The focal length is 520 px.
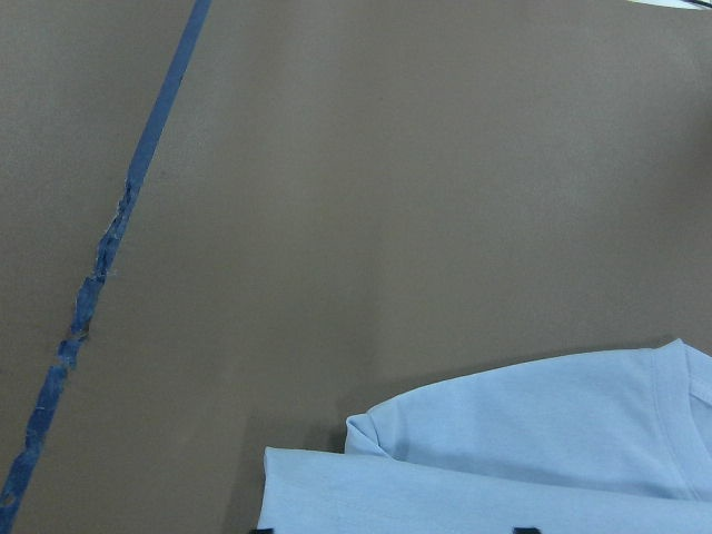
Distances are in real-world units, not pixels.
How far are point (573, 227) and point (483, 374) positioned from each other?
0.323 ft

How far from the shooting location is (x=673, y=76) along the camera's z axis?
12.69 inches

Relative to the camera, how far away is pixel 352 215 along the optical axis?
0.914 ft

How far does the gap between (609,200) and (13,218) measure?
1.050 feet

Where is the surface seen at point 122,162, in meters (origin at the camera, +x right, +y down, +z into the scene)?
(-0.127, -0.058, 0.281)

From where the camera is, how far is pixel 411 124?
300 mm

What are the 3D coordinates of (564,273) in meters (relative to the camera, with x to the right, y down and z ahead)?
(0.110, 0.002, 0.274)

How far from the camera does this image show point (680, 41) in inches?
13.09

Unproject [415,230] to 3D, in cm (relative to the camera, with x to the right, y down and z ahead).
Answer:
(3.2, -2.1, 27.8)

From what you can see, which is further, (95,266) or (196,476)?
(95,266)

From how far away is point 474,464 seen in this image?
240 millimetres

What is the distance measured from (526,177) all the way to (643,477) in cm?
16.3

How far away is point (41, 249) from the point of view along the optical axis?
262 mm

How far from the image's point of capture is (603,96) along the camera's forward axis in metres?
0.314

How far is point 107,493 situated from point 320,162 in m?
0.192

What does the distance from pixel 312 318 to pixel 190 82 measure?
15.8 centimetres

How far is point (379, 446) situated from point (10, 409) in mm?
170

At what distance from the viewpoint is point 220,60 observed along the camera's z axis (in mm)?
307

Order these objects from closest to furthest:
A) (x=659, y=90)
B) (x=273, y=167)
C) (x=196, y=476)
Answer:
(x=196, y=476) < (x=273, y=167) < (x=659, y=90)

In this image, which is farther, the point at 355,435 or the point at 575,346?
the point at 575,346

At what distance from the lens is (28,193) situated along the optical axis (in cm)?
27.2

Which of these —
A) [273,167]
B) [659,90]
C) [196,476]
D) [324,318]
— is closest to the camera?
[196,476]

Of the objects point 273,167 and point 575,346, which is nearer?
point 575,346
